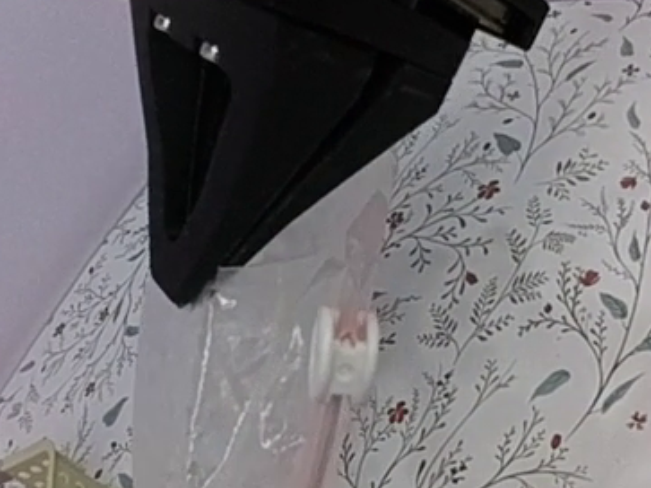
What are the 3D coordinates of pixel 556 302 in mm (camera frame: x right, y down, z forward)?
(140, 35, 351)

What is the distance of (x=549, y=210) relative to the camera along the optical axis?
0.398 metres

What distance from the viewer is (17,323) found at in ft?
2.129

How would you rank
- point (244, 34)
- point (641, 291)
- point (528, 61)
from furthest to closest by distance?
point (528, 61) → point (641, 291) → point (244, 34)

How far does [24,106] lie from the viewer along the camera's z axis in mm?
633

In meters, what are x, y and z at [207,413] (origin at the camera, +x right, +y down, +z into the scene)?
(-0.028, 0.040, 0.140)

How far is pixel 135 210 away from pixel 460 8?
0.633 metres

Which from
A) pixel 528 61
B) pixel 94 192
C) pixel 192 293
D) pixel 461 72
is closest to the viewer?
pixel 192 293

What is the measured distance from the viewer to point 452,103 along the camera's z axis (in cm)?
52.9

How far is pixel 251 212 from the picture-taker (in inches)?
4.91

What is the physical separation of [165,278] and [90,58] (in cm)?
63.8

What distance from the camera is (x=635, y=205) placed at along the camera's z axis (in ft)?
1.188

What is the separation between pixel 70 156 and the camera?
684mm

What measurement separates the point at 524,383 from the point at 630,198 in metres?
0.147

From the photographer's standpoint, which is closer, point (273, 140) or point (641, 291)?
point (273, 140)

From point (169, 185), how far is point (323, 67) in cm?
5.7

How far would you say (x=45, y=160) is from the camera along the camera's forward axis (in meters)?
0.661

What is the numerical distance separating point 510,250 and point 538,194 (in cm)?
5.1

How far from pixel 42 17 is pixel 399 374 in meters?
0.572

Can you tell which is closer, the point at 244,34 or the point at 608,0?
the point at 244,34

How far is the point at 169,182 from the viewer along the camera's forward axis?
0.141 metres

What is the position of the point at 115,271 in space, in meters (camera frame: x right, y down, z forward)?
(-0.227, 0.029, 0.635)

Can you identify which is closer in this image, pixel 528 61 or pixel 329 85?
pixel 329 85
